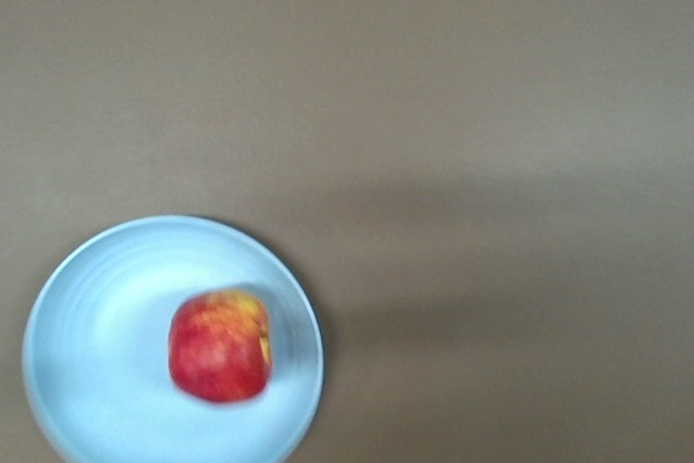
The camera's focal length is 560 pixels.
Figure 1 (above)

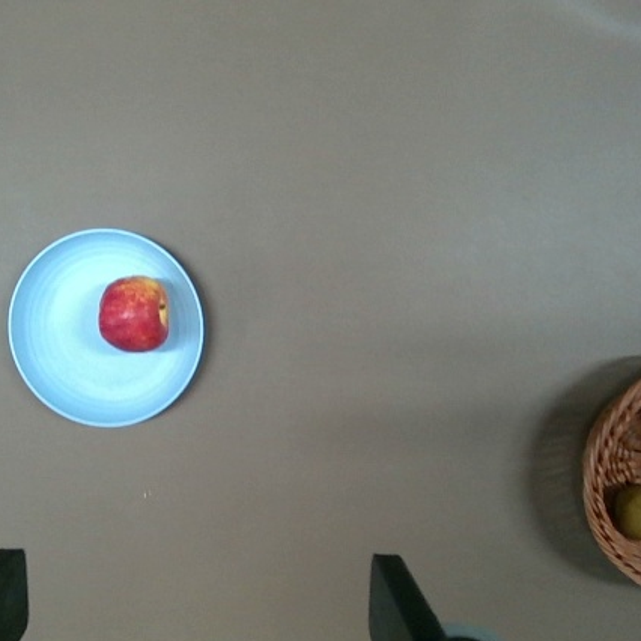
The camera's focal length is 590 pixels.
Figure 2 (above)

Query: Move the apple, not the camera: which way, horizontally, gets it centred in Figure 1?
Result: right
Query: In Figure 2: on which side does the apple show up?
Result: left
